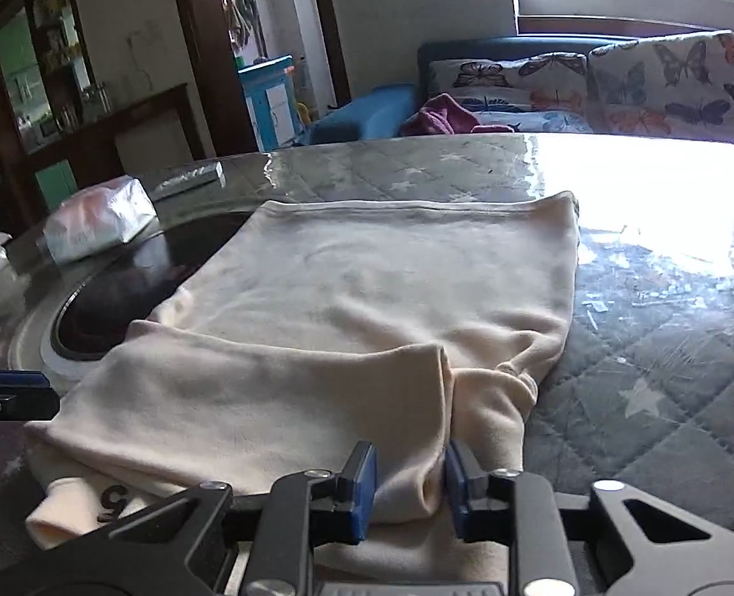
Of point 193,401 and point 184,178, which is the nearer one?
point 193,401

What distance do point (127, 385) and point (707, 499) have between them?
27.9cm

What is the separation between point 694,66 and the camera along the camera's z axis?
4.151 ft

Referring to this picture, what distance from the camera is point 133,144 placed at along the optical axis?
2.525 meters

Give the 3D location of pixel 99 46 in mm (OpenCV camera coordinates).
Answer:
(-1650, -1549, 2254)

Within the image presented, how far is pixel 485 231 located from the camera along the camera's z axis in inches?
13.32

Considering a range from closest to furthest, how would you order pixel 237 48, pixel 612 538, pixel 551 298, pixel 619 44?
1. pixel 612 538
2. pixel 551 298
3. pixel 619 44
4. pixel 237 48

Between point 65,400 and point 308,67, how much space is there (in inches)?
171.68

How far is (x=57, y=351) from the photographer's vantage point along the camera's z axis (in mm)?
333

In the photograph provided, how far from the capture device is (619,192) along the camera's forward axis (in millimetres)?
363

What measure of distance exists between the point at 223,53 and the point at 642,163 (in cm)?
246.1

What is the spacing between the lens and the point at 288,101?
3.391m

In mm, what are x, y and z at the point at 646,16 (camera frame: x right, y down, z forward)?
(1378, -1498, 1810)

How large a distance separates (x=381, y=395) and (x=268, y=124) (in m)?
3.312

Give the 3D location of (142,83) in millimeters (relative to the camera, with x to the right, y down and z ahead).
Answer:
(-1313, -1254, 2334)

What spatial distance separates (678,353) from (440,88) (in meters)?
1.716

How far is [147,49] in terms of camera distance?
2.204m

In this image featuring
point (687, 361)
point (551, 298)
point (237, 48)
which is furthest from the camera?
point (237, 48)

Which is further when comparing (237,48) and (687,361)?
(237,48)

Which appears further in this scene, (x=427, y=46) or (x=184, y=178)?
(x=427, y=46)

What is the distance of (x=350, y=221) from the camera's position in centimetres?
40.0

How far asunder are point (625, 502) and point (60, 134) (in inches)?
112.34

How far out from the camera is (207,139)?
244.3cm
